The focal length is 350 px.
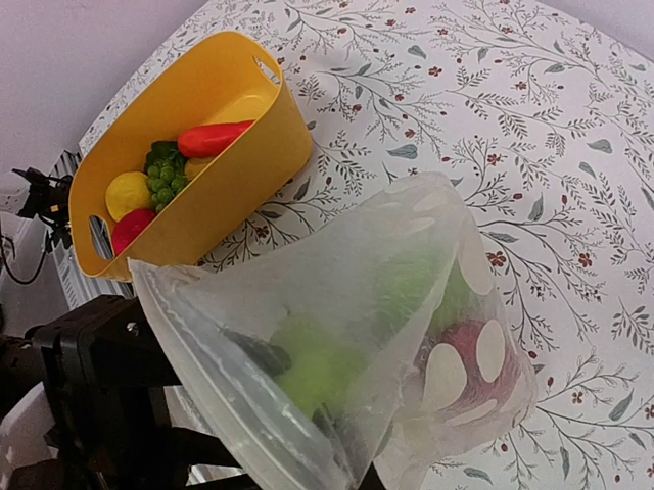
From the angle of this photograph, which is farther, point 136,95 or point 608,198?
point 136,95

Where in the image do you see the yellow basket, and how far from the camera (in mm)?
(220, 189), 320 mm

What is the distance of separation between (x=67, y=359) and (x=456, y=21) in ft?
1.757

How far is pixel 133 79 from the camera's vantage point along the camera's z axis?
642mm

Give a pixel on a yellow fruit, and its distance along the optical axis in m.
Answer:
(129, 192), 0.404 m

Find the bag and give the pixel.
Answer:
[409, 265]

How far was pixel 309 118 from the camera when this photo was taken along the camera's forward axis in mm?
419

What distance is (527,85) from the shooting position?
33.5 centimetres

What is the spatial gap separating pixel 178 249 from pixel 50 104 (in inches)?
24.31

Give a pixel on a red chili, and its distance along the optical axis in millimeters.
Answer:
[215,138], 411 millimeters

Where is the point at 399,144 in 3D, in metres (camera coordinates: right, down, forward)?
(0.077, -0.108, 0.367)

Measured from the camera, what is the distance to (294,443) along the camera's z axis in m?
0.070

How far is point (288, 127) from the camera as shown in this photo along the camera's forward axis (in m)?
0.326

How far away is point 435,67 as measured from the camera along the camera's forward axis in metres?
0.381

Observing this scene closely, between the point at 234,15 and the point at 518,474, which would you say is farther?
the point at 234,15

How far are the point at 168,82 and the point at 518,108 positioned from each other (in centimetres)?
43.1

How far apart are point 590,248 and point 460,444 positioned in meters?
0.216

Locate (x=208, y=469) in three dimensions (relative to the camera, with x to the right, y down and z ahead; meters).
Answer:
(-0.134, 0.253, 0.318)

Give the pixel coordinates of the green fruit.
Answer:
[317, 362]

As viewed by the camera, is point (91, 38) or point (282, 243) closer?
point (282, 243)

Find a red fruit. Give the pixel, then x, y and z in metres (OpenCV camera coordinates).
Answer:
(124, 230), at (-0.250, -0.016, 0.376)

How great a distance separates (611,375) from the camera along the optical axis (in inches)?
8.92

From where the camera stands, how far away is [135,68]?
0.684 meters
